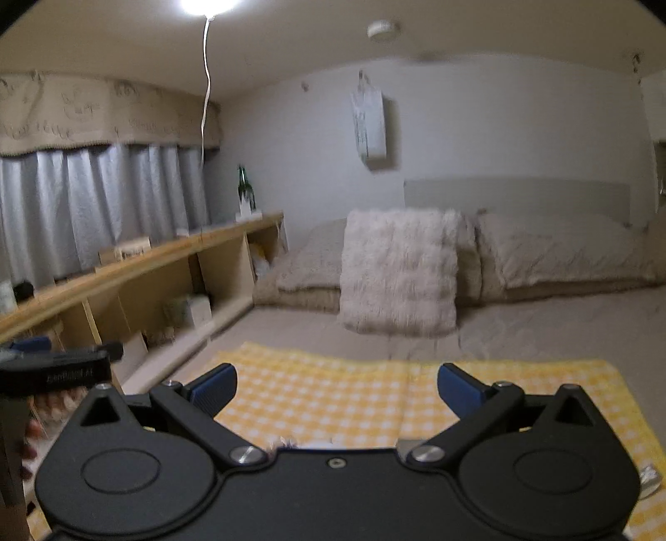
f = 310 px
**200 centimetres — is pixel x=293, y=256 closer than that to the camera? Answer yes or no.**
yes

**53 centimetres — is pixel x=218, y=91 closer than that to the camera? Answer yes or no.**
no

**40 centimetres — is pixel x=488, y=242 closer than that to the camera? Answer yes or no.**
no

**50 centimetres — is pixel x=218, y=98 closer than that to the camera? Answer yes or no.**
no

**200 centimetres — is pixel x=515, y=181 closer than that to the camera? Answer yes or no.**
yes

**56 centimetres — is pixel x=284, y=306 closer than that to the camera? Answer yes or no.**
no

